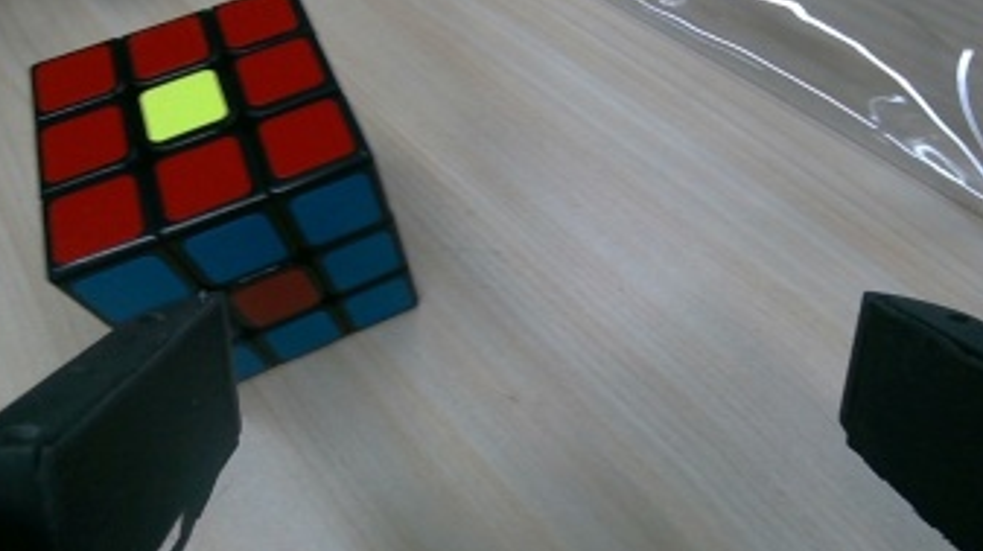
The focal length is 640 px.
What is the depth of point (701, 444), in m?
0.136
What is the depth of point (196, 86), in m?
0.121
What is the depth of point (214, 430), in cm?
7.7
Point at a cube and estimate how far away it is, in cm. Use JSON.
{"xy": [208, 167], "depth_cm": 11.1}
